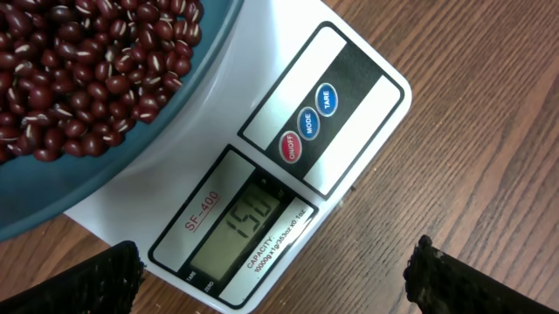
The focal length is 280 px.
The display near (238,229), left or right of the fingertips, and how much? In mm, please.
It comes to 20 mm to the left.

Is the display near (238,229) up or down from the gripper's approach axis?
Move down.

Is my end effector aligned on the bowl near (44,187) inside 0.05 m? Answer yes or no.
no

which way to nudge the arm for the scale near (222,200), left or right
I'm going with left.

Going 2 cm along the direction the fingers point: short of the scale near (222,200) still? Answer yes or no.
yes

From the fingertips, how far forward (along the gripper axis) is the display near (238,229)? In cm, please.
3.9 cm ahead.

